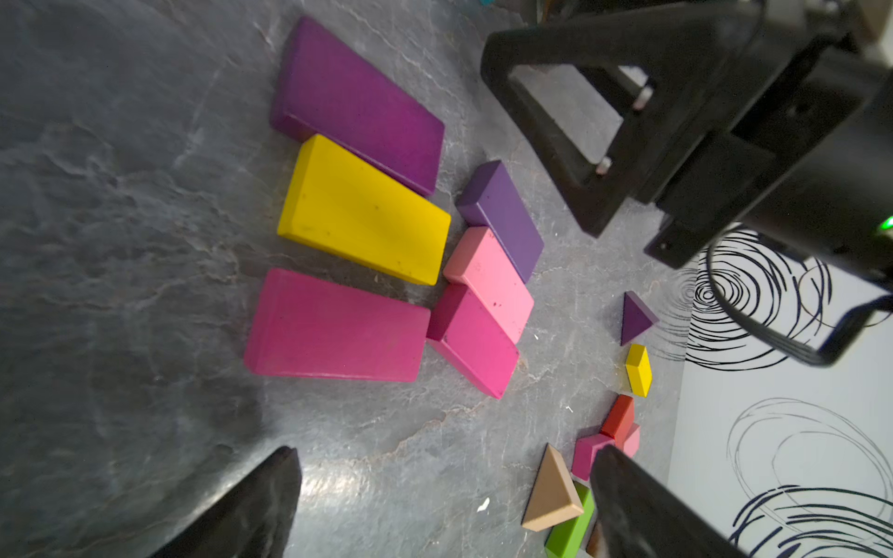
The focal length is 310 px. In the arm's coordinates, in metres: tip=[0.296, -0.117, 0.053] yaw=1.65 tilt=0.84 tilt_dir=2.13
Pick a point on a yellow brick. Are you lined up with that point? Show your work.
Yellow brick: pixel (363, 212)
Where the gripper would land if lowered vertically: (363, 404)
Gap right in the image ≈ -0.005 m
Gap up in the image ≈ 0.071 m
Image right, in the arm's axes = (cos(yaw), sin(yaw)) = (cos(1.65), sin(1.65)) = (-0.079, 0.997)
Image up, in the arm's axes = (-sin(yaw), cos(yaw)) = (-0.997, -0.079)
Move = gap right × image right + gap up × image up = -0.005 × (-0.079, 0.997) + 0.071 × (-0.997, -0.079) = (-0.070, -0.011) m
Target = tip + move = (0.296, -0.117) + (-0.070, -0.011) = (0.226, -0.128) m
Distance to move = √((-0.070)² + (-0.011)²) = 0.071 m
Lined up (within 0.02 m)? 0.071 ≥ 0.02, so no
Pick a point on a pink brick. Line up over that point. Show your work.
Pink brick: pixel (491, 279)
Where the gripper would land if lowered vertically: (363, 404)
Gap right in the image ≈ 0.066 m
Gap up in the image ≈ 0.044 m
Image right, in the arm's axes = (cos(yaw), sin(yaw)) = (cos(1.65), sin(1.65)) = (-0.079, 0.997)
Image up, in the arm's axes = (-sin(yaw), cos(yaw)) = (-0.997, -0.079)
Move = gap right × image right + gap up × image up = 0.066 × (-0.079, 0.997) + 0.044 × (-0.997, -0.079) = (-0.049, 0.062) m
Target = tip + move = (0.296, -0.117) + (-0.049, 0.062) = (0.247, -0.055) m
Distance to move = √((-0.049)² + 0.062²) = 0.079 m
Already lined up (within 0.02 m)? 0.079 ≥ 0.02, so no
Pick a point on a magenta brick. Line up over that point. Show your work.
Magenta brick: pixel (334, 329)
Where the gripper would land if lowered vertically: (363, 404)
Gap right in the image ≈ -0.017 m
Gap up in the image ≈ 0.034 m
Image right, in the arm's axes = (cos(yaw), sin(yaw)) = (cos(1.65), sin(1.65)) = (-0.079, 0.997)
Image up, in the arm's axes = (-sin(yaw), cos(yaw)) = (-0.997, -0.079)
Move = gap right × image right + gap up × image up = -0.017 × (-0.079, 0.997) + 0.034 × (-0.997, -0.079) = (-0.033, -0.020) m
Target = tip + move = (0.296, -0.117) + (-0.033, -0.020) = (0.263, -0.137) m
Distance to move = √((-0.033)² + (-0.020)²) = 0.039 m
Already lined up (within 0.02 m)? 0.039 ≥ 0.02, so no
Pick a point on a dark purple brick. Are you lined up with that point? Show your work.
Dark purple brick: pixel (502, 217)
Where the gripper would land if lowered vertically: (363, 404)
Gap right in the image ≈ 0.074 m
Gap up in the image ≈ 0.073 m
Image right, in the arm's axes = (cos(yaw), sin(yaw)) = (cos(1.65), sin(1.65)) = (-0.079, 0.997)
Image up, in the arm's axes = (-sin(yaw), cos(yaw)) = (-0.997, -0.079)
Move = gap right × image right + gap up × image up = 0.074 × (-0.079, 0.997) + 0.073 × (-0.997, -0.079) = (-0.079, 0.068) m
Target = tip + move = (0.296, -0.117) + (-0.079, 0.068) = (0.217, -0.049) m
Distance to move = √((-0.079)² + 0.068²) = 0.104 m
Lined up (within 0.02 m)? 0.104 ≥ 0.02, so no
